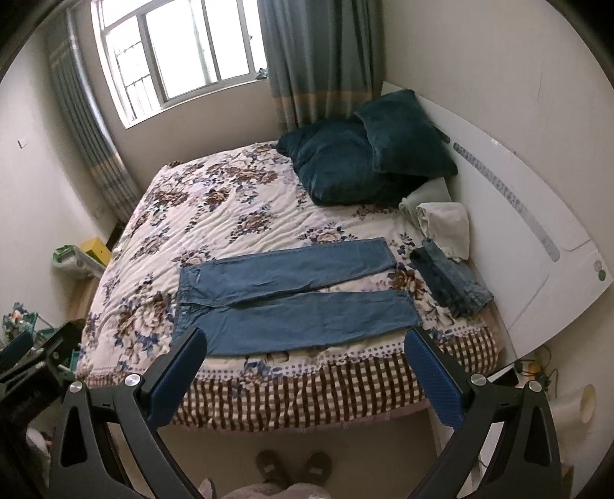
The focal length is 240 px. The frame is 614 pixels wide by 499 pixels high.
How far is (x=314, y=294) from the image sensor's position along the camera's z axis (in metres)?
0.864

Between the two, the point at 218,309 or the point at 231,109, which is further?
the point at 231,109

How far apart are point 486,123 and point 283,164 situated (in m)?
1.251

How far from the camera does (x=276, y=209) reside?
1.200 m

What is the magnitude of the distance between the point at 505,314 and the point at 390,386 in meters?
0.593

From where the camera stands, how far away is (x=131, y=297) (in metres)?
0.914

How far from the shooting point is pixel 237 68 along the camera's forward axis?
4.930 ft

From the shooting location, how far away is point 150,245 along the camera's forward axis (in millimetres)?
1131

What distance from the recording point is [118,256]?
1.134m

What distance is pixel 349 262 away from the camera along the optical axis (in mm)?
944

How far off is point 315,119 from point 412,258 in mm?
1516

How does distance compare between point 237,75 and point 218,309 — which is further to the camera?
point 237,75

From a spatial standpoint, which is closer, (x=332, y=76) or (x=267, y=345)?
(x=267, y=345)

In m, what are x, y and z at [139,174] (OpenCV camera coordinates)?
(-1.820, -0.949, 1.950)

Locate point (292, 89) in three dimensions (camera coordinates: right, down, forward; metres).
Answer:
(-0.113, -1.369, 1.506)

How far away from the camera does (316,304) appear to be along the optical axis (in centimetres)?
83.7

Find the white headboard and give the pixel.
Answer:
(518, 215)

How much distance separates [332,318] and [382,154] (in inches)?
30.31
